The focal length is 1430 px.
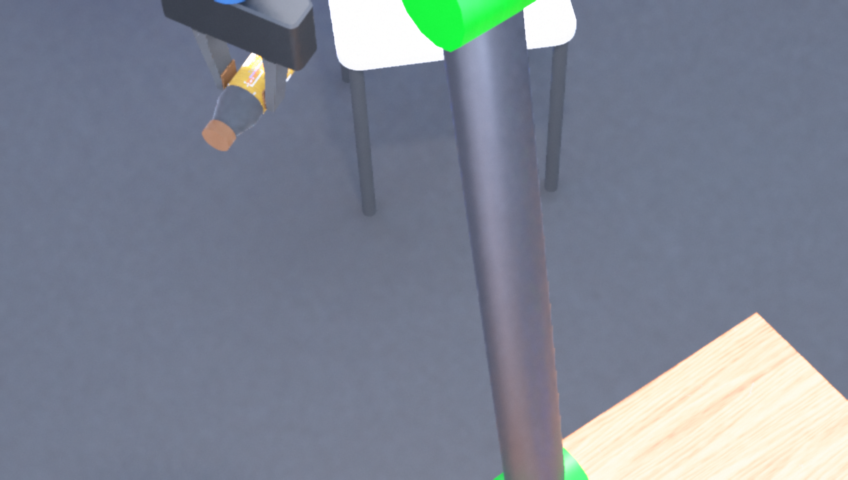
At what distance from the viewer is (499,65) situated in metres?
0.938

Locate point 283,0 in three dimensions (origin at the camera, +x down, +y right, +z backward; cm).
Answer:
(-21.2, -12.4, -126.0)

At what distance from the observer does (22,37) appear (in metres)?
3.267

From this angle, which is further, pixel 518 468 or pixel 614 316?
pixel 614 316

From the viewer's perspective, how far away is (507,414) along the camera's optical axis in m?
1.218

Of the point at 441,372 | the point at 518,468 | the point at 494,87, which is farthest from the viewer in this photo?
the point at 441,372

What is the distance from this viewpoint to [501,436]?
1.256m

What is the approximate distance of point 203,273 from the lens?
284.9 cm

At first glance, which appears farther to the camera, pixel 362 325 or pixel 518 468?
pixel 362 325

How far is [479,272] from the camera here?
43.32 inches

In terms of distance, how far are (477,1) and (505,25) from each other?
4.6 centimetres

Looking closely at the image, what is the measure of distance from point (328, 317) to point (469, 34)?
191.7 centimetres

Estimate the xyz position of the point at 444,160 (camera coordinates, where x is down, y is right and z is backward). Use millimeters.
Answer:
(-168, 43, -3009)

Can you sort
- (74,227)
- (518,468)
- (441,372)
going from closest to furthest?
(518,468) < (441,372) < (74,227)

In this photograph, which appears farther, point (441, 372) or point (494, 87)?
point (441, 372)

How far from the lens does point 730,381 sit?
1592mm

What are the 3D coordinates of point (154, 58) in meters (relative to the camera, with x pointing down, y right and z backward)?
(-0.409, -0.608, -3.215)

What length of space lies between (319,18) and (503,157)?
2.343 metres

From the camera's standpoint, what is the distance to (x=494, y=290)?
3.615 feet

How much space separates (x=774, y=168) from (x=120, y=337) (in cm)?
137.7

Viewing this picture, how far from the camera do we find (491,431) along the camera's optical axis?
8.579 feet

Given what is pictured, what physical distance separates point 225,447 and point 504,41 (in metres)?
1.807

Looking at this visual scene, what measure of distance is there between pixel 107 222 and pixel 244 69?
1620 mm
